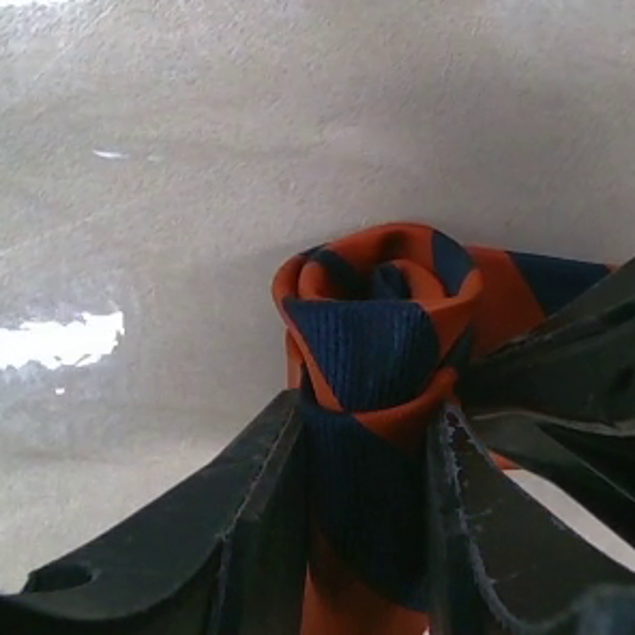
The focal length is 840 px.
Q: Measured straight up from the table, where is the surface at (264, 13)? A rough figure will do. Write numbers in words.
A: Zero millimetres.
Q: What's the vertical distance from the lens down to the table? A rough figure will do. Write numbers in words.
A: One hundred eighty-three millimetres.
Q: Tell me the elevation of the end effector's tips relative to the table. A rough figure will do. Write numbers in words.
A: Forty-six millimetres.
